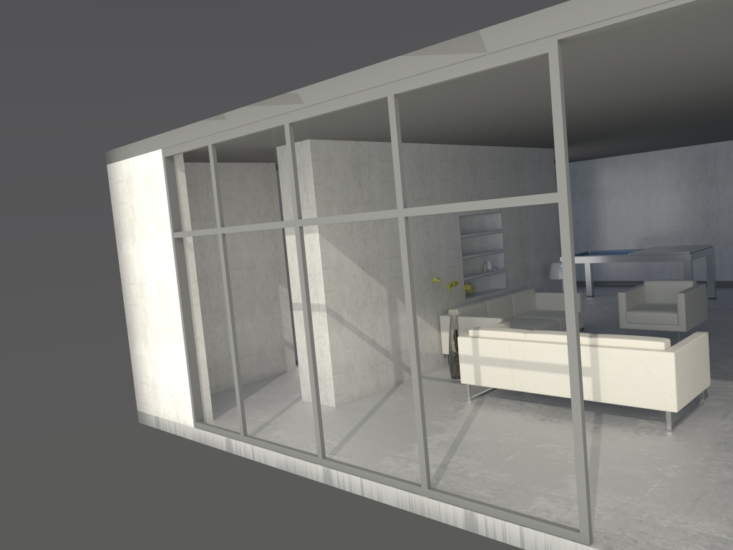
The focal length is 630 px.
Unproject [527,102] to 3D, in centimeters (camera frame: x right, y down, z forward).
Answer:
(124, -132, 486)

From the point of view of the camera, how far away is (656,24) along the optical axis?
2960 mm

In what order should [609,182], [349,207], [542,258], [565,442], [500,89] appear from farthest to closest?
[609,182]
[542,258]
[349,207]
[565,442]
[500,89]

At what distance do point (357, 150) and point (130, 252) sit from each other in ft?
7.96

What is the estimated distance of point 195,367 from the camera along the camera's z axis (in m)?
5.73

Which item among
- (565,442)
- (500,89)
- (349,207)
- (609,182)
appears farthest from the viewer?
(609,182)

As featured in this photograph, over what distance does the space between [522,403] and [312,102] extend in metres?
3.17

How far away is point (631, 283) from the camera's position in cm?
1214

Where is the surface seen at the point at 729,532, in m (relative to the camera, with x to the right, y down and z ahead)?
(1.82, 1.29, 3.18)

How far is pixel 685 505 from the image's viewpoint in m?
3.50

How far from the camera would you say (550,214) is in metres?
9.03

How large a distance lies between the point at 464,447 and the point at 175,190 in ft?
10.7

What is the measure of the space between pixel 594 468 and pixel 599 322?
204 inches

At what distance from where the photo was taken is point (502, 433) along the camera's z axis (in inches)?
192

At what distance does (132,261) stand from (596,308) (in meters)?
7.16

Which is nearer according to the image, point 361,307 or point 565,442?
point 565,442

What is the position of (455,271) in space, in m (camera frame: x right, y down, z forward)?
(1.04, -0.05, 7.38)

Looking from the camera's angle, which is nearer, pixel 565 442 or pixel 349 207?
pixel 565 442

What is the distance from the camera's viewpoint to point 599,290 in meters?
12.1

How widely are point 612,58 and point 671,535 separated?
2570 millimetres

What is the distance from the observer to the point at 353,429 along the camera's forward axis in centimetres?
529

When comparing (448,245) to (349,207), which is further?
(448,245)

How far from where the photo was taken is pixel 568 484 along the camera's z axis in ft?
12.8
